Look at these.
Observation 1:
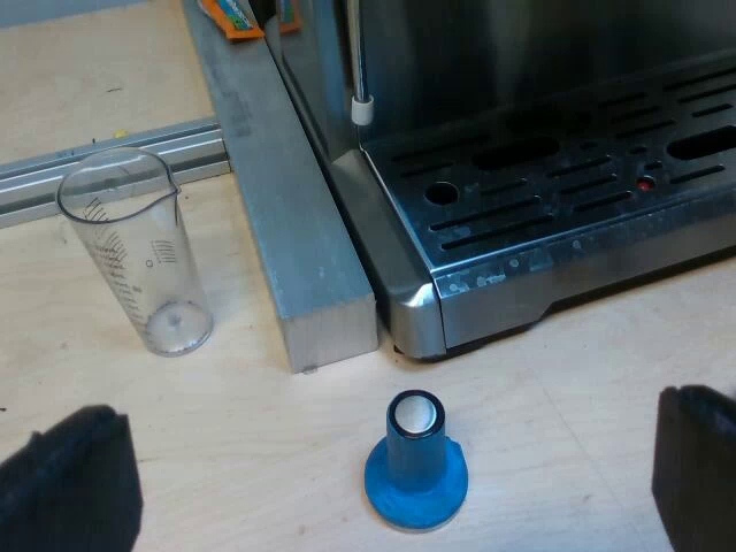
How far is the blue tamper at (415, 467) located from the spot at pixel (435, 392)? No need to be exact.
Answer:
about 79 mm
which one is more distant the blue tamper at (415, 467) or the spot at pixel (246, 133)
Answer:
the spot at pixel (246, 133)
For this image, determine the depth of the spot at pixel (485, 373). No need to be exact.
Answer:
about 390 mm
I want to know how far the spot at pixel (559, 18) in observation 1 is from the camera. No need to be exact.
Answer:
about 420 mm
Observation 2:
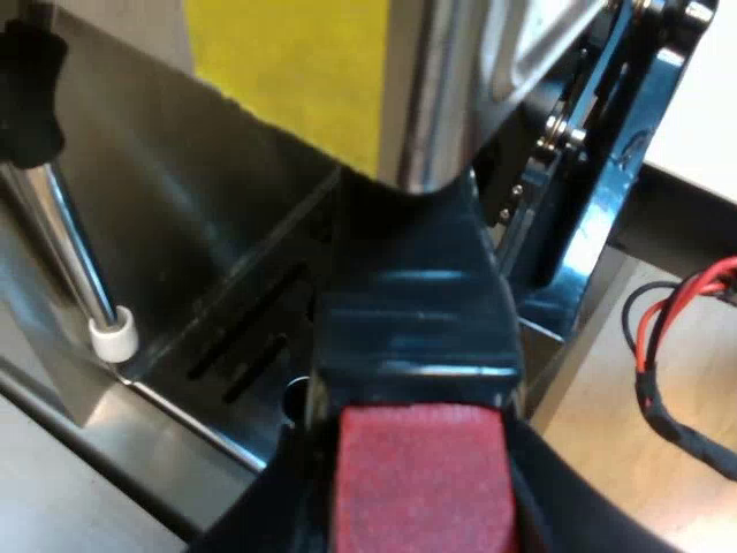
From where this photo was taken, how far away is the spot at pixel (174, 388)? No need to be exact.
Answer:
about 245 mm
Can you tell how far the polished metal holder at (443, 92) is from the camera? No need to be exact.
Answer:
about 68 mm
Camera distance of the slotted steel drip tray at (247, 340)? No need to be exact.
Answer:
about 261 mm
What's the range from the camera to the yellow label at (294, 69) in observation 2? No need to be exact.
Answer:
about 75 mm
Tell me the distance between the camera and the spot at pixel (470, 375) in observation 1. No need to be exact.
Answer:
about 390 mm
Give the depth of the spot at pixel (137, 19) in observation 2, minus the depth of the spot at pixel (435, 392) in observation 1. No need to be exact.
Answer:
-297 mm
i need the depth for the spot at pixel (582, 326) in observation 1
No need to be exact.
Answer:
about 408 mm
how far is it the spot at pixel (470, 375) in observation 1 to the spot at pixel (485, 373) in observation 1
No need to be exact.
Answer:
about 9 mm
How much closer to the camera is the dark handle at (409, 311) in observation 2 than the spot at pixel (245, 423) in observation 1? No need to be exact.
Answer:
292 mm
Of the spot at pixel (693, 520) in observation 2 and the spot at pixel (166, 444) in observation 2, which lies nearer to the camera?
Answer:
the spot at pixel (166, 444) in observation 2
